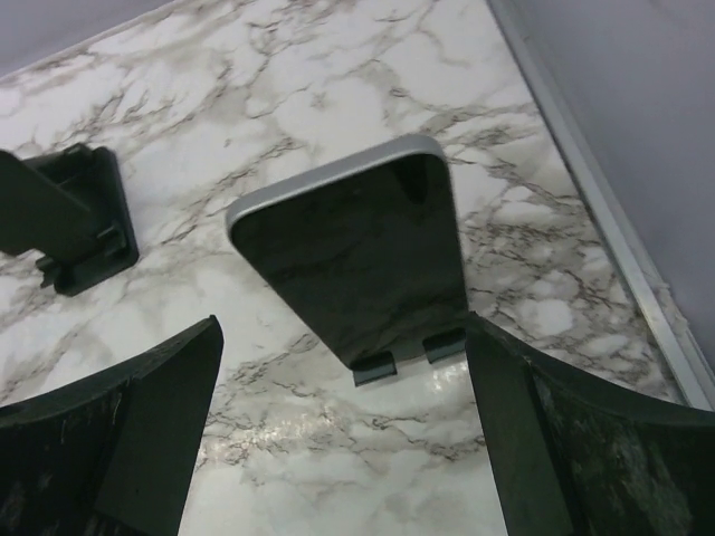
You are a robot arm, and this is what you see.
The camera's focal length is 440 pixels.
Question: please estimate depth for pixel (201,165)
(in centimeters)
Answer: 34

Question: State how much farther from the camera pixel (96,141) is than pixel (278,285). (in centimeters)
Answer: 22

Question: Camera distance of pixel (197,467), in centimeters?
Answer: 28

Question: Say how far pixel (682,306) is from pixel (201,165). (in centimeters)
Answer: 34

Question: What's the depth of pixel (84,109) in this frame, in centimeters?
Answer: 39

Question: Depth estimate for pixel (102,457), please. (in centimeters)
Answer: 8

